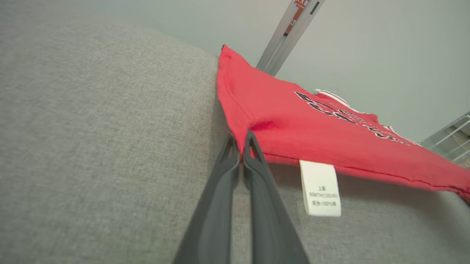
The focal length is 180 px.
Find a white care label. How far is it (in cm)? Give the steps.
Position in the image: (322, 201)
Edges: (317, 163), (323, 215)
Size in the image = sqrt((323 - 317)^2 + (215 - 163)^2) = 52 px
Real size ≈ 3.1 cm
Depth = focal length * real size / size in the image = 180 * 3.1 / 52 = 10.7 cm
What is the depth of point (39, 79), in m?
0.133
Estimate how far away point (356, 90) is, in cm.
68.5
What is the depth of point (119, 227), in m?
0.094
